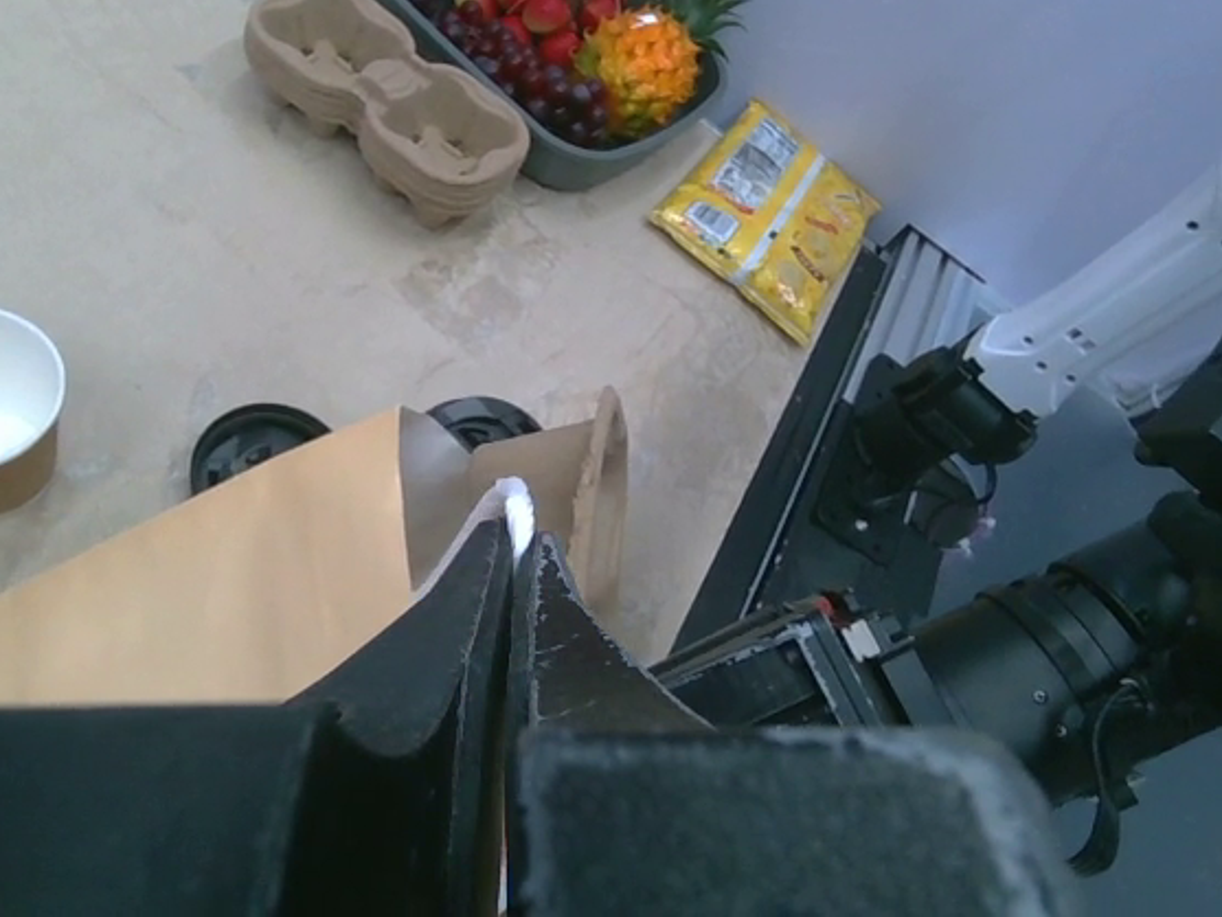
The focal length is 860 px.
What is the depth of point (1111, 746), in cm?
22.8
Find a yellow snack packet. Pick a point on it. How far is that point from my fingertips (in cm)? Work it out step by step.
Where the fingertips would meet: at (515, 538), depth ≈ 14.8 cm
Yellow snack packet: at (764, 209), depth ≈ 77.1 cm
Ahead = object depth − fingertip depth = 77.1 − 14.8 = 62.3 cm
Right of the fingertips ≈ 19.0 cm
Down from the fingertips ≈ -19.4 cm
Straight-line distance = √(ahead² + right² + down²) = √(62.3² + 19.0² + (-19.4)²) = 68.0 cm
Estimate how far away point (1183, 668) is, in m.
0.22
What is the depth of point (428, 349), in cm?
59.5
